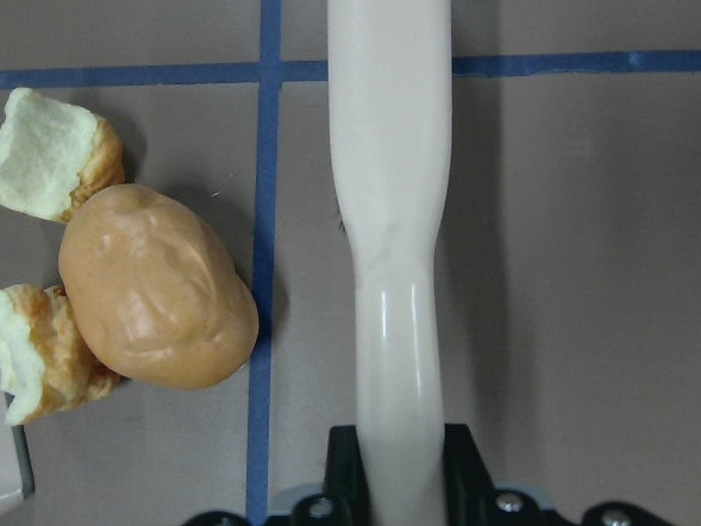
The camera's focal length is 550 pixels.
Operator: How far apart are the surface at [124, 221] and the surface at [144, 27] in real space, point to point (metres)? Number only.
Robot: 0.116
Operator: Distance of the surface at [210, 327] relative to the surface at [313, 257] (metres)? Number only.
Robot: 0.063
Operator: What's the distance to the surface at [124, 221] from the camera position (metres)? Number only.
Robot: 0.214
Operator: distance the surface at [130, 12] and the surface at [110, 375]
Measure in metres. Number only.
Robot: 0.176
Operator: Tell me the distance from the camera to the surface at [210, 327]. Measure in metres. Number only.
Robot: 0.212
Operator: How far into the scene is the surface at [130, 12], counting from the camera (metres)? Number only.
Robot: 0.274
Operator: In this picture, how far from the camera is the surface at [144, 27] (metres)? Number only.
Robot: 0.272
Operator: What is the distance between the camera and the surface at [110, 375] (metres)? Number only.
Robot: 0.249
